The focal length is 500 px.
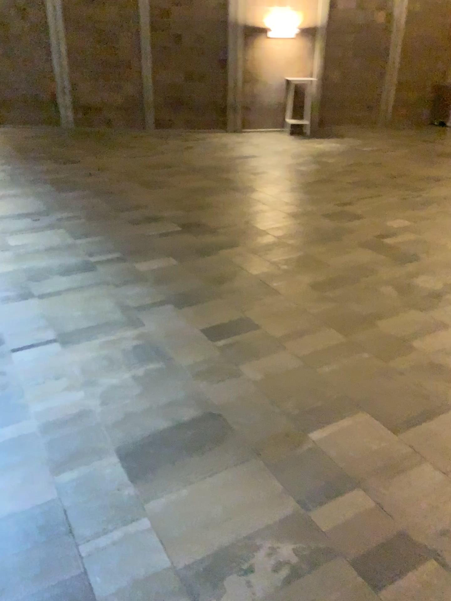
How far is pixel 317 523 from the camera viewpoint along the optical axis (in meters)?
2.11

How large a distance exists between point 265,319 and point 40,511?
2049 mm

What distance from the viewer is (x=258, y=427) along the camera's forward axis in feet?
8.70

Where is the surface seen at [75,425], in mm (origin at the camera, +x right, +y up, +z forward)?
(-790, -694, 2650)

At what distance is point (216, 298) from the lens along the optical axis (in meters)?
4.02

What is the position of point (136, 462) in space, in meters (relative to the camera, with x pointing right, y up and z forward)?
(-0.43, -0.81, 2.41)

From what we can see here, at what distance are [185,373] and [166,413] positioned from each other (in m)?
0.39

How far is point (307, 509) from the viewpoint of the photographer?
7.13 ft

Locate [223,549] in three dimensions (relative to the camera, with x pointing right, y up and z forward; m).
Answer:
(-0.01, -1.02, 1.99)

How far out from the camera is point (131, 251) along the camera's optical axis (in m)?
4.90

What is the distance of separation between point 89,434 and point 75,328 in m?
1.15

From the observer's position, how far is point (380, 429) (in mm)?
2639

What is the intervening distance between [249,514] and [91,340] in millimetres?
1754

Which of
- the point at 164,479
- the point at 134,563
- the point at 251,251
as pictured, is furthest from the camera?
the point at 251,251

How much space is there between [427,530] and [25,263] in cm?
388

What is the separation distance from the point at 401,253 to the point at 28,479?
12.9ft

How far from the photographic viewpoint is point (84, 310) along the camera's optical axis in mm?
3824

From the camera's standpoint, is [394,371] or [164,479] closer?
[164,479]

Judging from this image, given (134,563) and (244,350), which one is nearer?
(134,563)

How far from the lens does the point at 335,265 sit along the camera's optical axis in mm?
4648

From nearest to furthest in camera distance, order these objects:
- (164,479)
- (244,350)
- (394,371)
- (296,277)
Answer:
(164,479) → (394,371) → (244,350) → (296,277)

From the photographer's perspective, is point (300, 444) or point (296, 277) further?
point (296, 277)

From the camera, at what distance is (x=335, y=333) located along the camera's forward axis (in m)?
3.54
